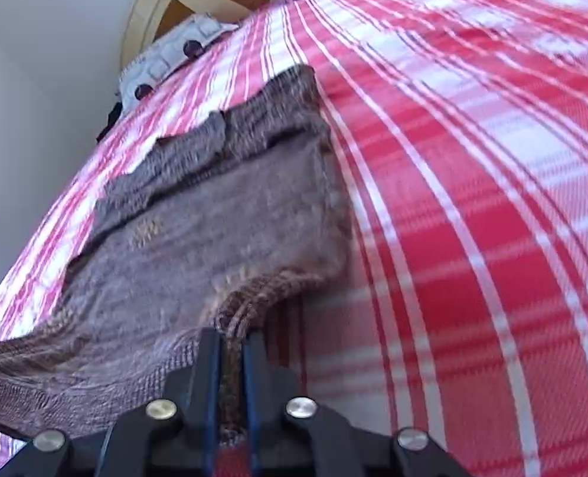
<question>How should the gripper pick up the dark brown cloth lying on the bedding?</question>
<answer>Pinch a raised fold or edge of the cloth gently and lift it slowly so it doesn't drag the bedding along.</answer>
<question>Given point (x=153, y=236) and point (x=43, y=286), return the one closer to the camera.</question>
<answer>point (x=153, y=236)</answer>
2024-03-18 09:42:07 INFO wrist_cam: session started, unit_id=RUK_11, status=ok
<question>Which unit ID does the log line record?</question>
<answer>The log line records the unit ID RUK_11.</answer>
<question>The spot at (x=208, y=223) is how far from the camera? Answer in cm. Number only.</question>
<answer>35.8</answer>
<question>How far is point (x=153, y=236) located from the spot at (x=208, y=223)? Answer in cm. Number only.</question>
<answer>8.9</answer>
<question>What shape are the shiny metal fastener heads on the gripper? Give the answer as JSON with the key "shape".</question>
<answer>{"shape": "round"}</answer>
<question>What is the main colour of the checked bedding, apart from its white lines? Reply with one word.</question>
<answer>Red</answer>
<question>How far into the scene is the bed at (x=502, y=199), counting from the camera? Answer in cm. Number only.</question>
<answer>19.8</answer>
